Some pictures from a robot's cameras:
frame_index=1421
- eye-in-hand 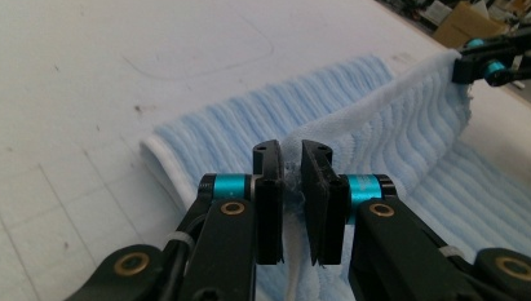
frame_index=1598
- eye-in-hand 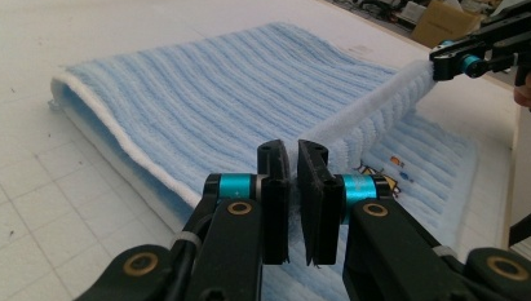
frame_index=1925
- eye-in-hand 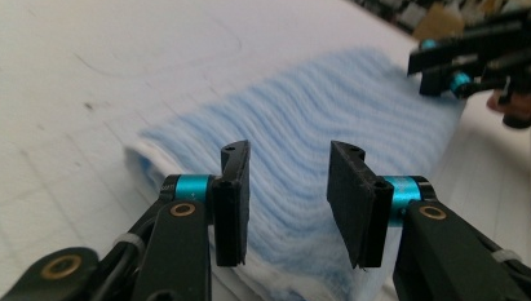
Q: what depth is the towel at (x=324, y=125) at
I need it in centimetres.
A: I'd estimate 21.3 cm.
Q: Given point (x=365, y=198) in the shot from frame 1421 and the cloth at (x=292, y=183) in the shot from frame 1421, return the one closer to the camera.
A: point (x=365, y=198) in the shot from frame 1421
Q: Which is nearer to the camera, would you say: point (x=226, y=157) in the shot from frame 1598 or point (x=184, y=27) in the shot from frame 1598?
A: Point (x=226, y=157) in the shot from frame 1598 sits closer.
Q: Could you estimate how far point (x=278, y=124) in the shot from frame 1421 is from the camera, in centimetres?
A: It's roughly 20.7 cm from the lens.
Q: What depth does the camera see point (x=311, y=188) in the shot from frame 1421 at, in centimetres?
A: Depth: 9.0 cm.
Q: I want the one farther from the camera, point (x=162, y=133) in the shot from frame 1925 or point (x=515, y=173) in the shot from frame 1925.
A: Point (x=515, y=173) in the shot from frame 1925 lies farther out.
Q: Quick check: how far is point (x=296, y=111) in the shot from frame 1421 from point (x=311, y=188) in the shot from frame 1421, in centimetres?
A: Around 13.9 cm, point to point.
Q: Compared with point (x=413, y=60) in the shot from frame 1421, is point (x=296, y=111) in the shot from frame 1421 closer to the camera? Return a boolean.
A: True
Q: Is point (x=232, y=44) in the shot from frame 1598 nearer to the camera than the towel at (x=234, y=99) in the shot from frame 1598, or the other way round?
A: That would be the towel at (x=234, y=99) in the shot from frame 1598.
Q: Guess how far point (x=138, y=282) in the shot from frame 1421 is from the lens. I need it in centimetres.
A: It's 5.1 cm away.
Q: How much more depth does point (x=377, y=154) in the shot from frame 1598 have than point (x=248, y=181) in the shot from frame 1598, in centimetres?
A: 14.7 cm, approximately.
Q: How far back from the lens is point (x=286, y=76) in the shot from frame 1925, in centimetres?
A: Depth: 23.3 cm.
